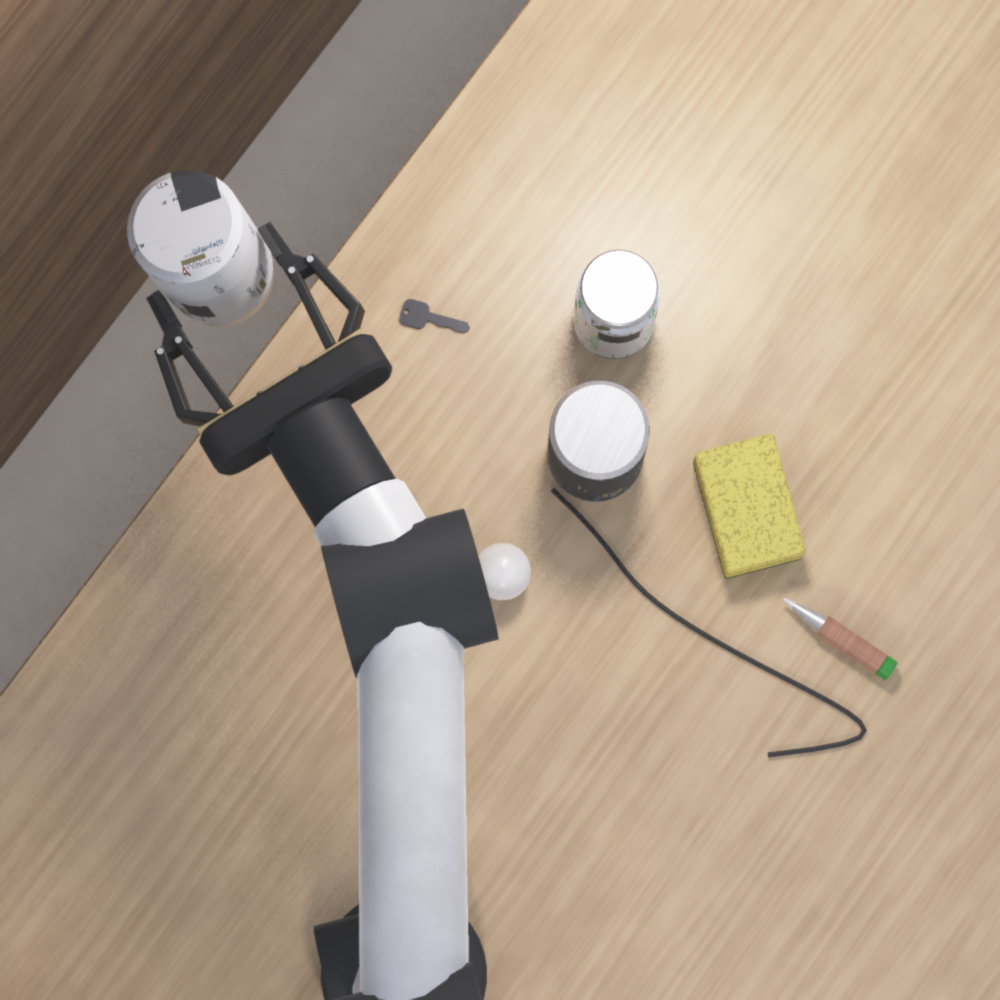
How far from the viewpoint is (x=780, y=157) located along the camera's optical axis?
8.263 feet

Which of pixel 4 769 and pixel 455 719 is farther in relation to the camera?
pixel 4 769

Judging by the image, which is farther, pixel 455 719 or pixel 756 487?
pixel 756 487

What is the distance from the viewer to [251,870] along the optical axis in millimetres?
2429

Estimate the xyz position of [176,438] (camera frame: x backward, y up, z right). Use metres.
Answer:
(-3.132, 0.060, -0.314)

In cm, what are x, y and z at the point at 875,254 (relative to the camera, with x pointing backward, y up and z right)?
(-250.6, 19.1, 29.2)

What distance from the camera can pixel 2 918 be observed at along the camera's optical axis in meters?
2.423

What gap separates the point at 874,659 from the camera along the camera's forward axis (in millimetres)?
2438

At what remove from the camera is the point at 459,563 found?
2.174m

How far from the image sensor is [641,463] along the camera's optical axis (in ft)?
7.928

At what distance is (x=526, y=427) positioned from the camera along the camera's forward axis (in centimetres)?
248.4

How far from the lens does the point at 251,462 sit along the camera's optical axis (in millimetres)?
2266

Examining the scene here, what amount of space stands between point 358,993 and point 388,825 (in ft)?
0.369

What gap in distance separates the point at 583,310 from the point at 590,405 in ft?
0.249

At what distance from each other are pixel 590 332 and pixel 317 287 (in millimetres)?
226

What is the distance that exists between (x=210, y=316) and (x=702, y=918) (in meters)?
0.584

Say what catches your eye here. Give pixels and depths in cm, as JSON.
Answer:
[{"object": "sponge", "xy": [749, 506], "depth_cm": 244.0}]

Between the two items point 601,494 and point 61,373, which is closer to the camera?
point 601,494
